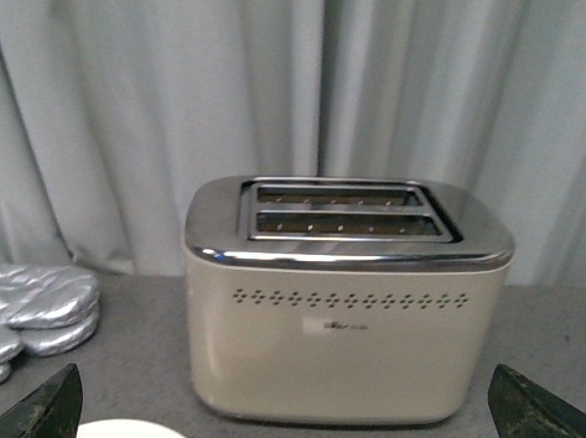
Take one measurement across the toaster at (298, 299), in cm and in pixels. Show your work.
True span ≈ 23.1 cm
Edges: (186, 297), (494, 304)
Span in pixels = √((494 - 186)² + (304 - 297)²) = 308 px
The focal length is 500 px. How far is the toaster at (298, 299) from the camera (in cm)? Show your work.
Distance = focal length · true span / span in pixels = 500 · 23.1 / 308 = 37.5 cm
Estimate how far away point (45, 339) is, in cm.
50.8
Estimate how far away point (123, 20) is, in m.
0.520
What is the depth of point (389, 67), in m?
0.536
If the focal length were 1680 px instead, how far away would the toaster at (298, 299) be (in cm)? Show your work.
Distance = focal length · true span / span in pixels = 1680 · 23.1 / 308 = 126.0 cm
